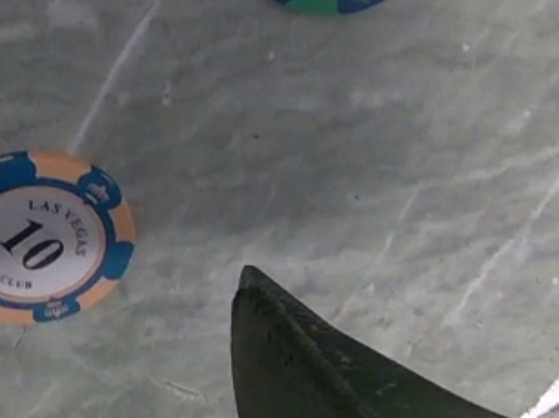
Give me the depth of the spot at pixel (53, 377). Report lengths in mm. about 172 millimeters
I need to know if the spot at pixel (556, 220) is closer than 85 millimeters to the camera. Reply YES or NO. NO
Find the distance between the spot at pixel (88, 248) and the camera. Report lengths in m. about 0.155 meters
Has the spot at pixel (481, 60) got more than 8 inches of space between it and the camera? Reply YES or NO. NO
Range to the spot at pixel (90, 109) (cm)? about 13.9 centimeters
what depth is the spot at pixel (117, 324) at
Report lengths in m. about 0.169 meters
